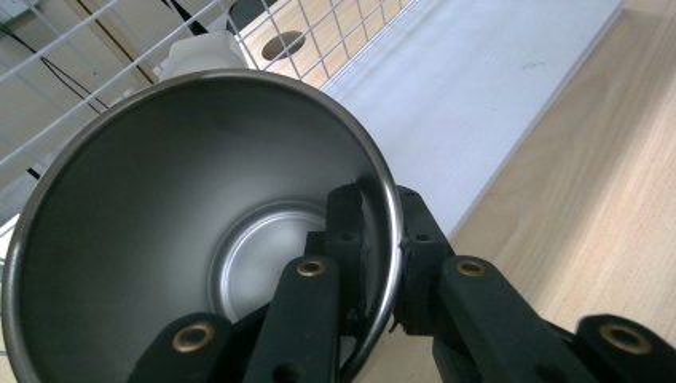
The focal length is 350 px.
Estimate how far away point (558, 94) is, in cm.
22.6
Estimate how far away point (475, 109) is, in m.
0.220
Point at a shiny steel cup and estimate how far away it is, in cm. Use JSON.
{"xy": [174, 209], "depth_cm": 15.9}
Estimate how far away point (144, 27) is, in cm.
161.7
